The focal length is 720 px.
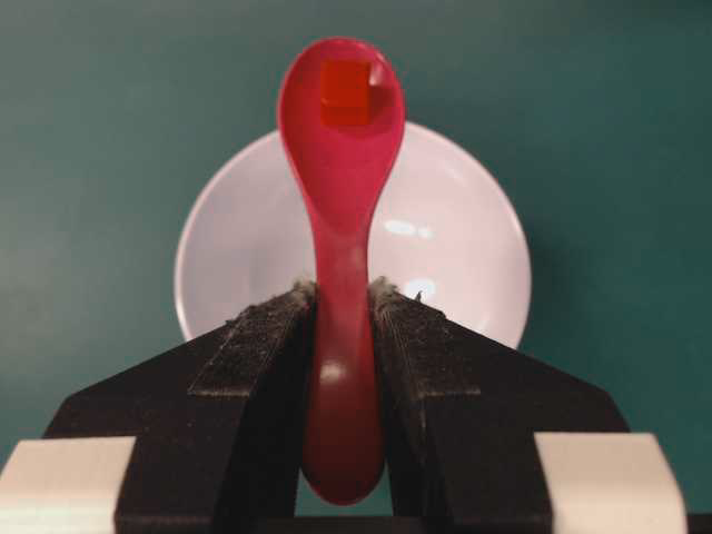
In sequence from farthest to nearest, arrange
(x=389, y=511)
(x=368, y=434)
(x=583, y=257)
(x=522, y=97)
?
(x=522, y=97) > (x=583, y=257) > (x=389, y=511) > (x=368, y=434)

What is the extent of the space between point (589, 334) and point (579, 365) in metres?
0.018

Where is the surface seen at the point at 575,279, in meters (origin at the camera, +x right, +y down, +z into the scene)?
(0.118, 0.001, 0.380)

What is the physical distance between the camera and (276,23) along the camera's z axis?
442mm

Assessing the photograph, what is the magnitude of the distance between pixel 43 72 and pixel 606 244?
33.9 cm

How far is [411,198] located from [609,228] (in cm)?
11.3

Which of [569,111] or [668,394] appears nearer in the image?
[668,394]

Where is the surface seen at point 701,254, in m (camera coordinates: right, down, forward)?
(0.187, -0.012, 0.385)

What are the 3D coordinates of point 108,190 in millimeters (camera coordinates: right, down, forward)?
(-135, -48, 401)

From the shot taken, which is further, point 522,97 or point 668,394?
point 522,97

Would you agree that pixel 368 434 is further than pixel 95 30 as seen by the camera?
No

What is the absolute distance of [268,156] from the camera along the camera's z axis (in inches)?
13.31

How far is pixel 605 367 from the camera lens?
0.364 m

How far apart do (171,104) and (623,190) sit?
26.1cm

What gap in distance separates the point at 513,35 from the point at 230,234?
22.2cm

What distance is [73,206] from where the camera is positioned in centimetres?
39.8

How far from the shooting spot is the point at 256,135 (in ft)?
1.356

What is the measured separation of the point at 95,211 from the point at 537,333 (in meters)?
0.246

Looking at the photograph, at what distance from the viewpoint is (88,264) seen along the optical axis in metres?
0.386

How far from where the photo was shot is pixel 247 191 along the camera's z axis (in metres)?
0.342

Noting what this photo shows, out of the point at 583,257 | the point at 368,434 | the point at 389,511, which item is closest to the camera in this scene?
the point at 368,434

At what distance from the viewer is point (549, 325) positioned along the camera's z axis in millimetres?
372

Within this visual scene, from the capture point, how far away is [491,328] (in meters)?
0.320
